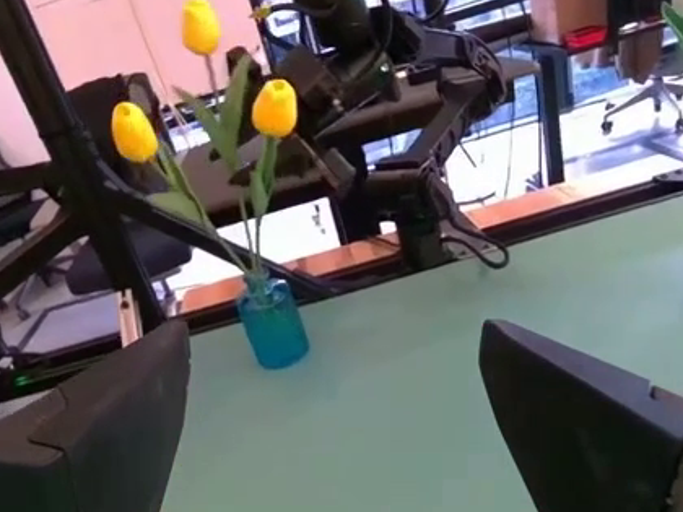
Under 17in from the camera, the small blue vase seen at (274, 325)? no
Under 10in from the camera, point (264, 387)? no
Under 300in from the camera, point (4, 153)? yes
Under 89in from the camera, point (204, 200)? yes
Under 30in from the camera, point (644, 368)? yes
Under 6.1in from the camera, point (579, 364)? yes
